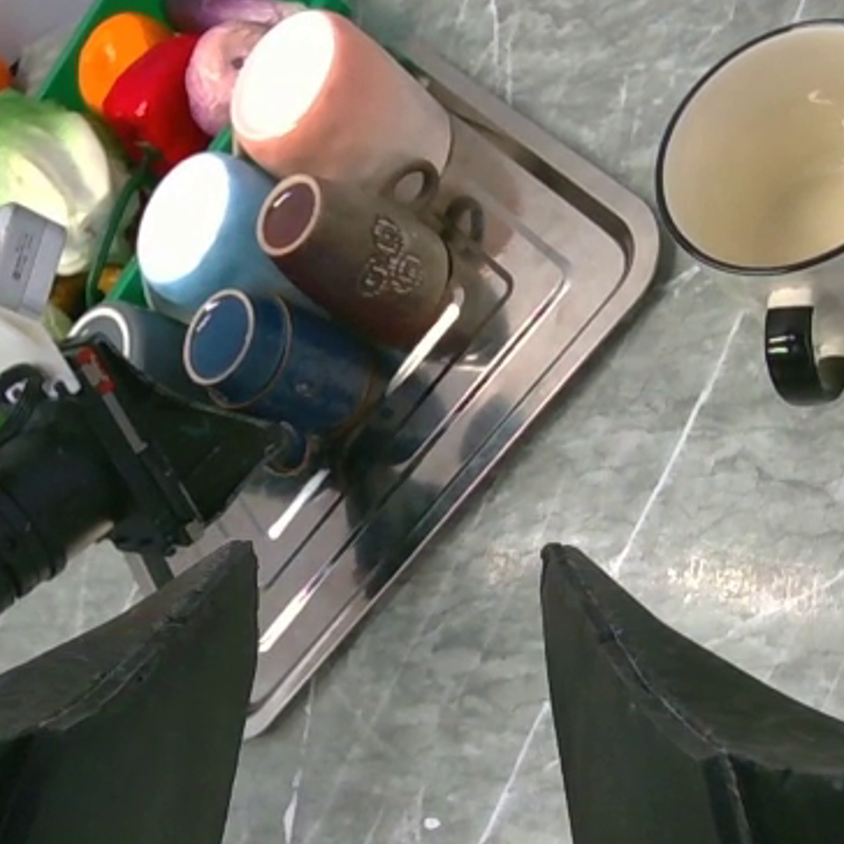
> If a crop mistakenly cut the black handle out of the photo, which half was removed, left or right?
right
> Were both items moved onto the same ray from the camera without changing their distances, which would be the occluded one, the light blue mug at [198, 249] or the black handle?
the light blue mug
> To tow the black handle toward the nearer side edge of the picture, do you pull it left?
no
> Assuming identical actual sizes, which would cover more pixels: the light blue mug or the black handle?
the black handle
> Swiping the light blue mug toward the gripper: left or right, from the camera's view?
right
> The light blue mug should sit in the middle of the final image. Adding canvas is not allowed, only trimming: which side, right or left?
right
